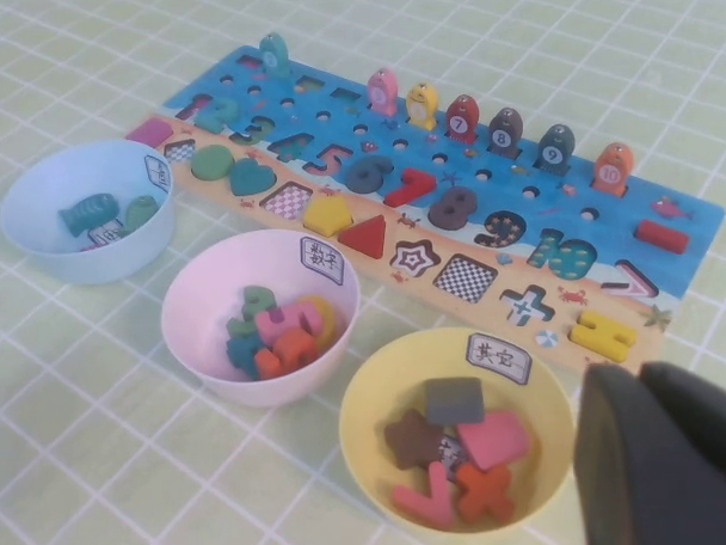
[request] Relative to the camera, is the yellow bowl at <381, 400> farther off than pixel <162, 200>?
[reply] no
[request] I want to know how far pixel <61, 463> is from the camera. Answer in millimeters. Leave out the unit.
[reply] 423
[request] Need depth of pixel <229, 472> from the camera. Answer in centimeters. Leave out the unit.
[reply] 41.0
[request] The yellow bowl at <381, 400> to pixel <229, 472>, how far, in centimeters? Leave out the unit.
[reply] 9.5
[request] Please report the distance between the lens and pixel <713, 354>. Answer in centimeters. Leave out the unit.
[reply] 43.9
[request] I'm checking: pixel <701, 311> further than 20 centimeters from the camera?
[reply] yes
